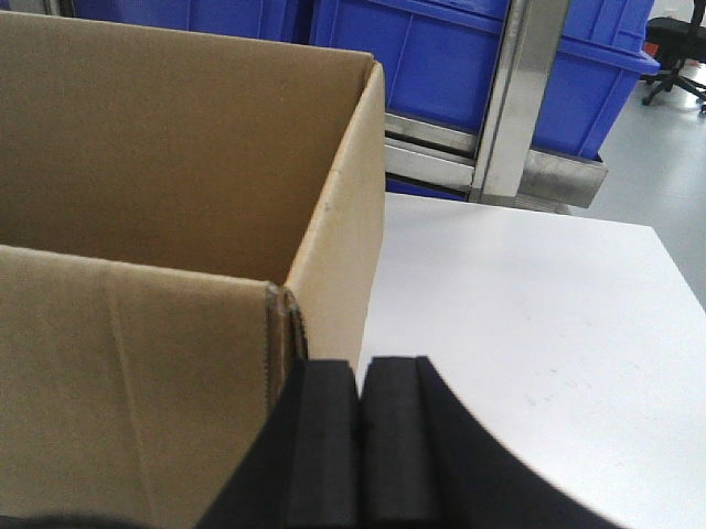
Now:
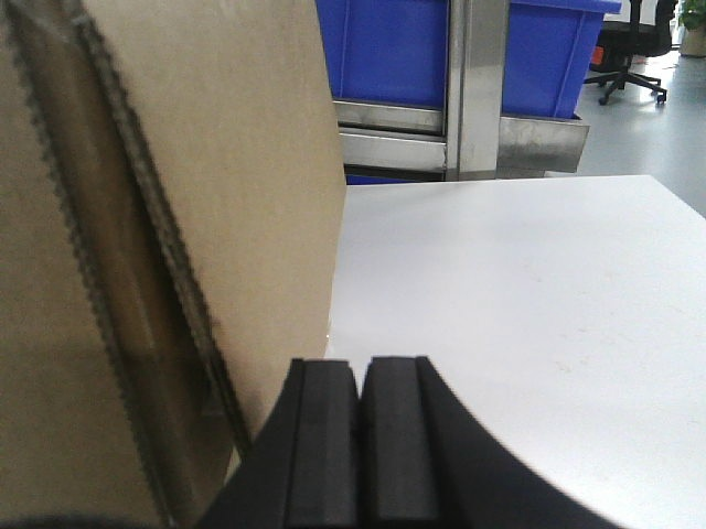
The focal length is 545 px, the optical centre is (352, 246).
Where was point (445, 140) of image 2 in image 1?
[474, 164]
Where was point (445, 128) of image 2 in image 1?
[476, 152]
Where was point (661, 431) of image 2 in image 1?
[593, 467]
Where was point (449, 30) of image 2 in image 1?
[496, 68]
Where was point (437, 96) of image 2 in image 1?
[475, 120]
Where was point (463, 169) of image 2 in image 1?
[486, 192]
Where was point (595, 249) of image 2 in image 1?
[583, 296]
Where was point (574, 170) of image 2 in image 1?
[587, 204]
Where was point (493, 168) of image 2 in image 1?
[513, 195]
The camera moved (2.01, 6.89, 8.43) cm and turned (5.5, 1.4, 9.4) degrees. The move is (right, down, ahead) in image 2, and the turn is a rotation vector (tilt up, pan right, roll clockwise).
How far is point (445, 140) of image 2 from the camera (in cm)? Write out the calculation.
Same point in image 1: (474, 164)
Lens distortion: small
Corrected for the turn = (474, 164) rotated by (-5.5, -1.4, -9.4) degrees = (448, 200)
Disparity in y = 200 − 140 = 60 px
Pixels from centre = 200 − 246 = -46 px
Depth = (focal length × move down − pixels from centre × move ahead) / disparity = (545 × 6.89 − (-46) × 8.43) / 60 = (3755.05 − (-387.78)) / 60 = 4142.83 / 60 = 69.0 cm
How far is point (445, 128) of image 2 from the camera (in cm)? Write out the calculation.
Same point in image 1: (476, 152)
Lens distortion: small
Corrected for the turn = (476, 152) rotated by (-5.5, -1.4, -9.4) degrees = (448, 188)
Disparity in y = 188 − 128 = 60 px
Pixels from centre = 188 − 246 = -58 px
Depth = (focal length × move down − pixels from centre × move ahead) / disparity = (545 × 6.89 − (-58) × 8.43) / 60 = (3755.05 − (-488.94)) / 60 = 4243.99 / 60 = 70.7 cm
